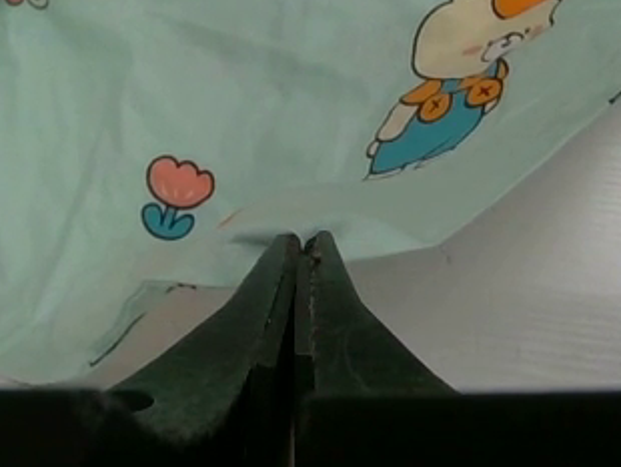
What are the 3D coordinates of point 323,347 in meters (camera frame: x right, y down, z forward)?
(0.002, 0.013, 0.093)

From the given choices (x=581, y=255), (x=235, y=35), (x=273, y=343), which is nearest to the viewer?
(x=273, y=343)

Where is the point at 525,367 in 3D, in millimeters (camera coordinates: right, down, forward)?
(87, 54, 326)

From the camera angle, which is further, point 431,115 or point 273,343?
point 431,115

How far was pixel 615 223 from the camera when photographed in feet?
1.057

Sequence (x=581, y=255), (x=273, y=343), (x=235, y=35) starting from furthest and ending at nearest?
(x=235, y=35)
(x=581, y=255)
(x=273, y=343)

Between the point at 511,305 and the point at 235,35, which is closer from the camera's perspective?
the point at 511,305

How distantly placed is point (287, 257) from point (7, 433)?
0.318 feet

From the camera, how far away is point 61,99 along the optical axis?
1.264 feet

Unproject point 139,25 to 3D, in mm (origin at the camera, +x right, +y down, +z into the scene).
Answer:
(-83, -101, 379)

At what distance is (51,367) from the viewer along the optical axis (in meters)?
0.373

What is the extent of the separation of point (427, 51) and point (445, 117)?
0.121 ft

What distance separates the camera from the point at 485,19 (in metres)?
0.338

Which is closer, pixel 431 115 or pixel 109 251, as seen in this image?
pixel 431 115

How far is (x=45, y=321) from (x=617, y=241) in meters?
0.257

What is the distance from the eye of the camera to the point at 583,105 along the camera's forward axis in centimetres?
29.6

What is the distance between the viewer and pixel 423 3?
0.346 m

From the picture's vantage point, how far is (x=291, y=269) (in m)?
0.123

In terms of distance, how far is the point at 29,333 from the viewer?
1.237 ft

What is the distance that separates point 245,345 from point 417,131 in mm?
251

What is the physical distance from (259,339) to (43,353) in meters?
0.306

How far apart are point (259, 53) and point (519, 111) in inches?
4.94

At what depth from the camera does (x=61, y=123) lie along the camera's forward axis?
0.384m
